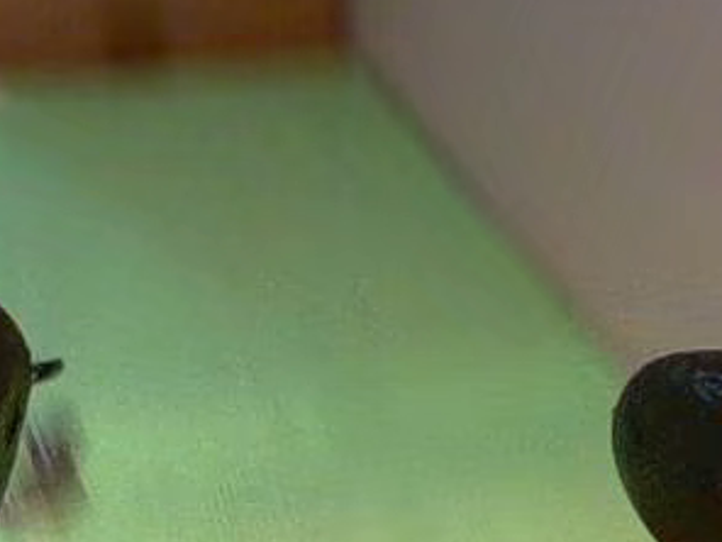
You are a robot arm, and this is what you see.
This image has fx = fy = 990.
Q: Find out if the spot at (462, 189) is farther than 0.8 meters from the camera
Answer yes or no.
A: No
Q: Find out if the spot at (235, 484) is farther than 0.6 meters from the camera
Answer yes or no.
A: No
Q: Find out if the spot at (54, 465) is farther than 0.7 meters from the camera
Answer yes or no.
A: No
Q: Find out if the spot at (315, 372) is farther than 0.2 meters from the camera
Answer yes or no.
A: Yes
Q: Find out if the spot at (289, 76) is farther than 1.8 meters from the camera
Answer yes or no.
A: No
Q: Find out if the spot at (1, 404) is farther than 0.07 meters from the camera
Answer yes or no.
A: Yes
